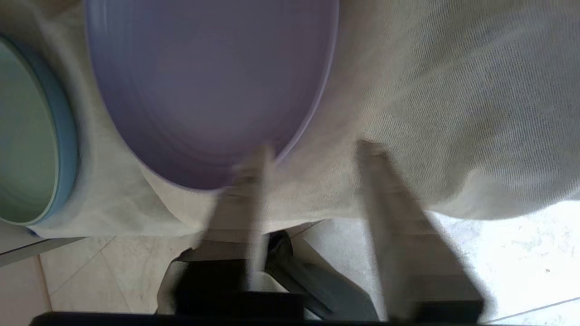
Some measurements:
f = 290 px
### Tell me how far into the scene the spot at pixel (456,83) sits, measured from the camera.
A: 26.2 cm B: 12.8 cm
B

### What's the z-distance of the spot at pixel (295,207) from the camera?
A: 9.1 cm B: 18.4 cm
B

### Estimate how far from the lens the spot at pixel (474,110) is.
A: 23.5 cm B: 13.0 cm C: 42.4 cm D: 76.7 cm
B

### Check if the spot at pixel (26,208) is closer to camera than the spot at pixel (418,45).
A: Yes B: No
B

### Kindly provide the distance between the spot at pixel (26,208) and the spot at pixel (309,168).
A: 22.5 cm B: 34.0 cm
B

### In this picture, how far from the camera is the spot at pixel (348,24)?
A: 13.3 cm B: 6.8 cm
A

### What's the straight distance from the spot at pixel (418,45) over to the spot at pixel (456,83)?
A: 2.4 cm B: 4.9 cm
A

